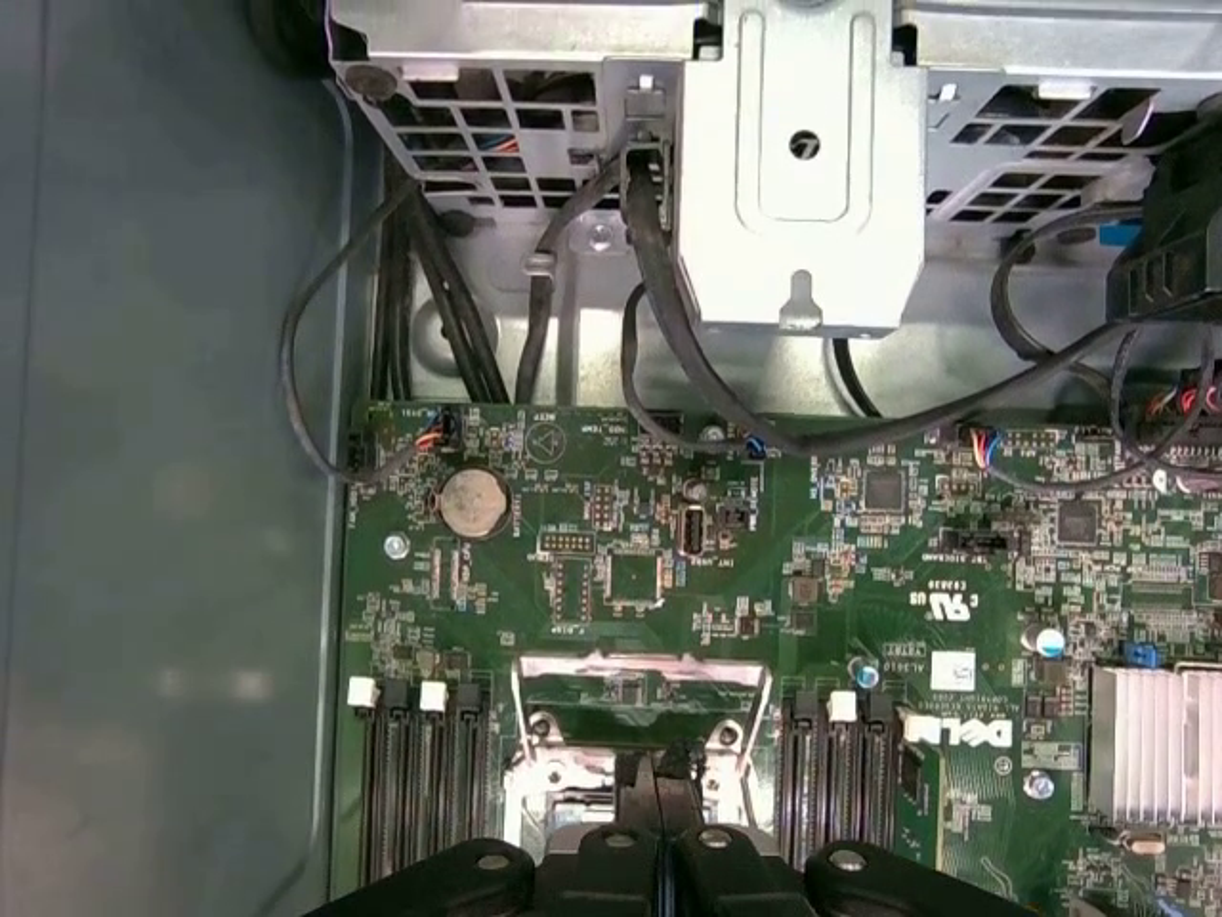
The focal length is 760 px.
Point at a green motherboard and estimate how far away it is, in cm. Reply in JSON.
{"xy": [604, 587], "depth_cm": 22.9}
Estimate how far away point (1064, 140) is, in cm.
18.0
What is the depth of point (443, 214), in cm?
24.4
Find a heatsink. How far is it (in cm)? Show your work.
Pixel: (1156, 721)
Edge pixels: (1156, 671), (1156, 824)
Size in the image = 824 − 671 = 153 px
True size ≈ 4.4 cm
Distance = focal length × true size / size in the image = 760 × 4.4 / 153 = 21.9 cm
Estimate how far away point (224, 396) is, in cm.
16.6
